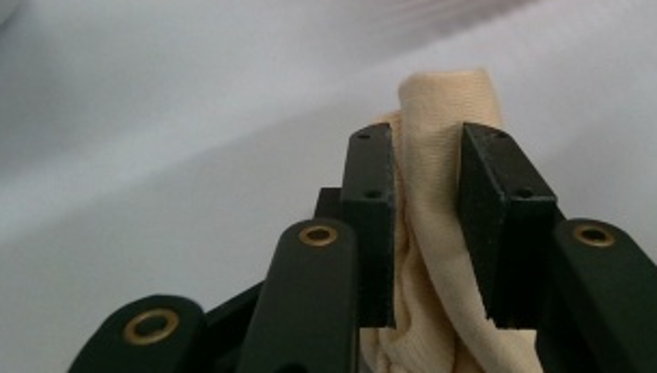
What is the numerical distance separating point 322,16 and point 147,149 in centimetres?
7.9

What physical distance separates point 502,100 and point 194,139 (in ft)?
0.399

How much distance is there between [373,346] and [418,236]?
27 millimetres

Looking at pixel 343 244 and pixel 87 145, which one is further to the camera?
pixel 87 145

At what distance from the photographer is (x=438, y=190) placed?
0.100 metres

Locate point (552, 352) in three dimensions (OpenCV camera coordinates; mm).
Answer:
(33, 25, 68)

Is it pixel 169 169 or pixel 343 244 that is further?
pixel 169 169

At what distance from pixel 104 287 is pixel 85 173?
28 mm

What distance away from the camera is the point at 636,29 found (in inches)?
10.00

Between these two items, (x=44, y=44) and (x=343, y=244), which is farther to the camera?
(x=44, y=44)

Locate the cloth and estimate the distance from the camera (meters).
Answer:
(444, 115), 0.099 meters

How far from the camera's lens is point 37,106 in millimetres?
120

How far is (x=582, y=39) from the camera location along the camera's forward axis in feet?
0.738

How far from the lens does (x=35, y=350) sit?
10.1cm

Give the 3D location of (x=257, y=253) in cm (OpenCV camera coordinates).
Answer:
(-1.8, 1.7, 12.5)

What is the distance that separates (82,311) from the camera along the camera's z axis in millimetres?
107

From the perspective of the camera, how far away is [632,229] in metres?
0.181

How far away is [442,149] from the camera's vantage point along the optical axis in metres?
0.100
